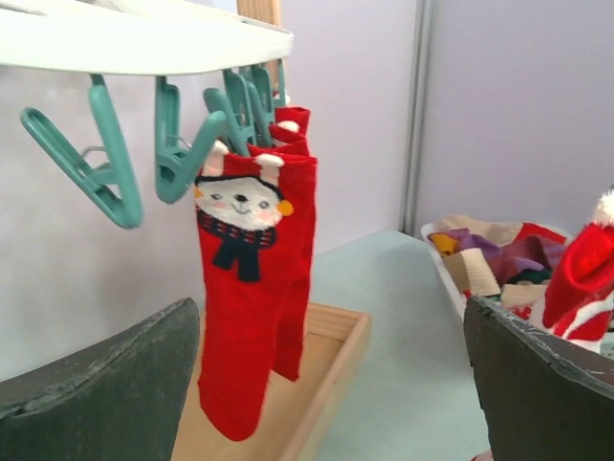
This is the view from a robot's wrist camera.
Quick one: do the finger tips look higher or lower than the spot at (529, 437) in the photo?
Higher

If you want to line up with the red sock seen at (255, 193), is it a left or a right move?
Left

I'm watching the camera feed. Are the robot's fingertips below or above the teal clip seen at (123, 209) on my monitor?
Below

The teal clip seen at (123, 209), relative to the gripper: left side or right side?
Left

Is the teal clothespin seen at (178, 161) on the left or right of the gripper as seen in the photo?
Left

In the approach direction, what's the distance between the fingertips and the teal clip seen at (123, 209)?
0.055 m

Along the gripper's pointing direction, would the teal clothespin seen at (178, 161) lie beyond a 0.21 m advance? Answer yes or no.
No

